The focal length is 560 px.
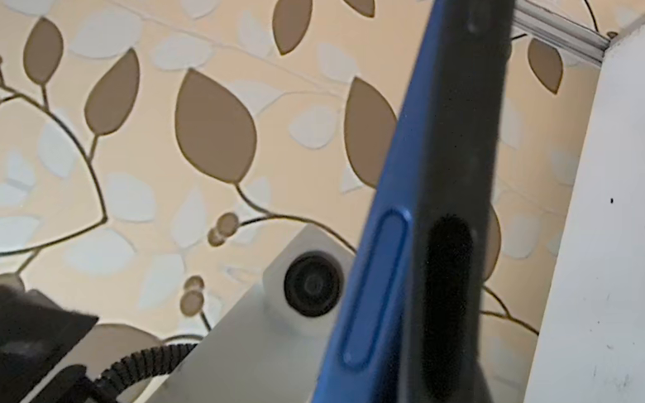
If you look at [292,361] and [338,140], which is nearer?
[292,361]

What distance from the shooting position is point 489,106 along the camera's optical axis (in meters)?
0.06

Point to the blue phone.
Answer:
(381, 282)

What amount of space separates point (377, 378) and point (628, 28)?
79.9 centimetres

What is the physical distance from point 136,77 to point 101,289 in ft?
0.81

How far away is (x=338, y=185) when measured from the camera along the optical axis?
2.550 ft

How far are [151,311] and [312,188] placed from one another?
22.7 cm

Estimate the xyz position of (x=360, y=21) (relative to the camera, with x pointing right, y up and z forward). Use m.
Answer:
(0.057, 0.249, 0.806)

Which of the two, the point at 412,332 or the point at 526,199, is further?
the point at 526,199

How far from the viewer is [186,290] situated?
75.7cm

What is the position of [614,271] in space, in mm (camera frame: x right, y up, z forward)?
(302, -70, 551)

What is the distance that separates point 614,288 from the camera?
0.54 metres

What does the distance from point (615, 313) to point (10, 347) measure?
52.6 cm

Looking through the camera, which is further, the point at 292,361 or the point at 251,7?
the point at 251,7

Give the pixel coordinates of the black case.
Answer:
(484,26)

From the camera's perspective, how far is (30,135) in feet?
2.53

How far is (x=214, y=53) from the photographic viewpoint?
790 millimetres

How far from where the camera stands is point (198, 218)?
76.6 centimetres

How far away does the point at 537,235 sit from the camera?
30.61 inches
